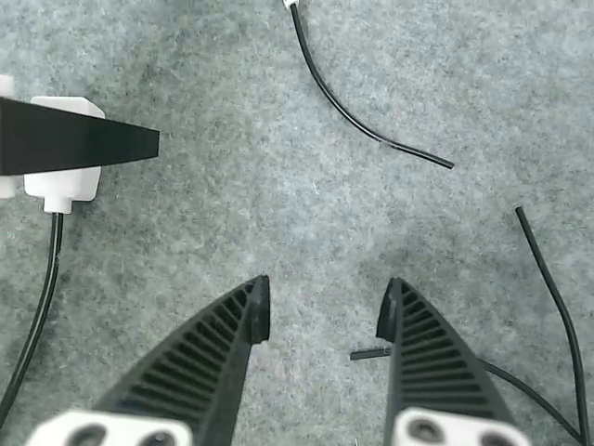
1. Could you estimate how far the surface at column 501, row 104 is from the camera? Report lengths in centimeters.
22.9 cm
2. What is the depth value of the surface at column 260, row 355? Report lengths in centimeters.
21.0 cm
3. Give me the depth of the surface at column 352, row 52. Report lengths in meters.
0.232 m
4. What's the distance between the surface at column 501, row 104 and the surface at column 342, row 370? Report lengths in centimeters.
16.5 cm
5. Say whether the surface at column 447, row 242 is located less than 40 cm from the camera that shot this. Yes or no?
yes
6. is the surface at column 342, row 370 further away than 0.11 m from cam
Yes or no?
yes
